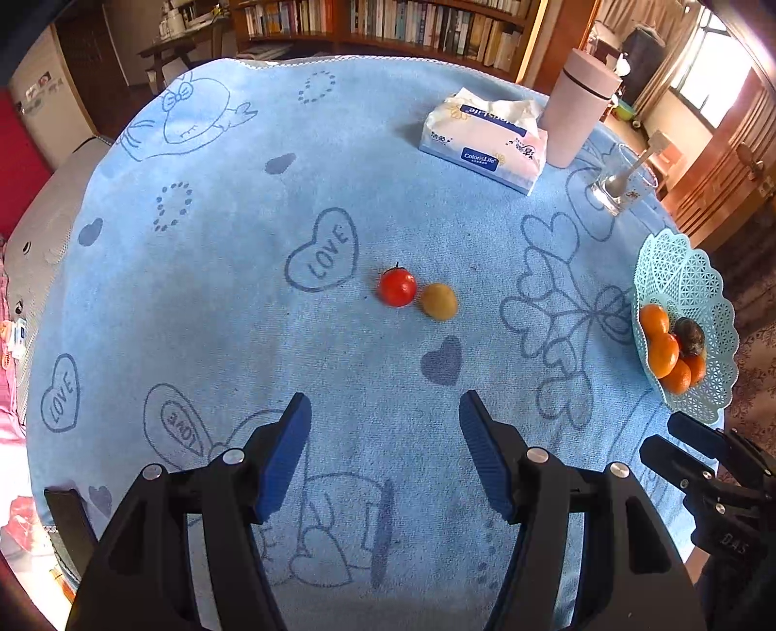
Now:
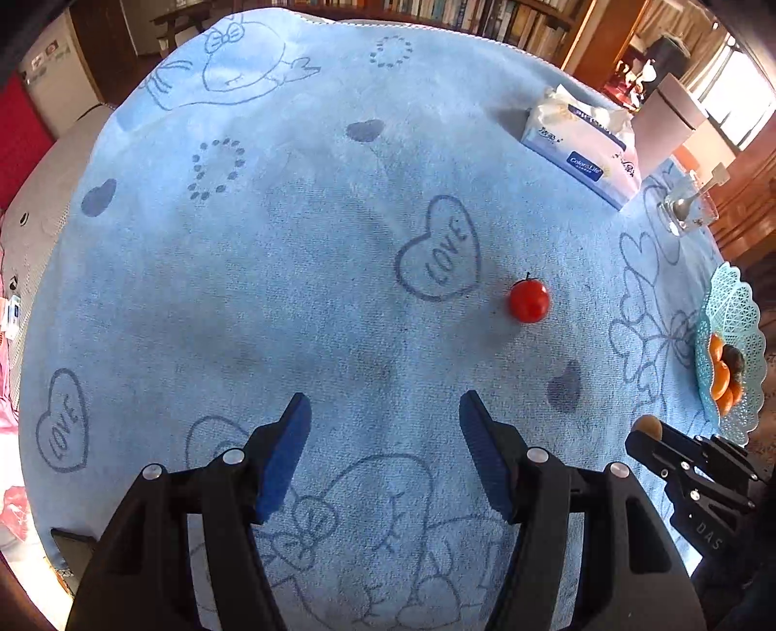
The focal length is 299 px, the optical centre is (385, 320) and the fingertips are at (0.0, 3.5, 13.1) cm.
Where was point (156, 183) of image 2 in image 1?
[131, 220]
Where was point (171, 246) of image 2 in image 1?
[140, 266]
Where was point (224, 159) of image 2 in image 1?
[178, 199]
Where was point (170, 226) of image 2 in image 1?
[140, 252]
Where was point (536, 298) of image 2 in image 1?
[401, 284]
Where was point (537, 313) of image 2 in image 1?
[403, 296]
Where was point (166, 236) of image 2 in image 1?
[136, 259]
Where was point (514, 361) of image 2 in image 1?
[383, 337]
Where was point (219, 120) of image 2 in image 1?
[176, 168]
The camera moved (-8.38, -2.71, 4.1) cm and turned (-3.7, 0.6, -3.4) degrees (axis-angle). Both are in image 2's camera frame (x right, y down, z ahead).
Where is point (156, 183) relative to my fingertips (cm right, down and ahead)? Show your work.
In image 1: (131, 220)
Lens distortion: too large to triangulate
Depth ~ 15.7 cm
Right of the camera ~ -17.1 cm
Down from the camera ~ -10.2 cm
From the fingertips = (right, down, depth) - fingertips = (-17.1, -10.2, 15.7) - (0.0, 3.5, 13.1) = (-17.1, -13.7, 2.6) cm
Would the fingertips close on that exact spot? no
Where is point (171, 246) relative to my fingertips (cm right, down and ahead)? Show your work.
In image 1: (140, 266)
Lens distortion: too large to triangulate
Depth ~ 16.1 cm
Right of the camera ~ -14.5 cm
Down from the camera ~ -5.0 cm
From the fingertips = (right, down, depth) - fingertips = (-14.5, -5.0, 16.1) - (0.0, 3.5, 13.1) = (-14.5, -8.5, 3.0) cm
Would the fingertips close on that exact spot? no
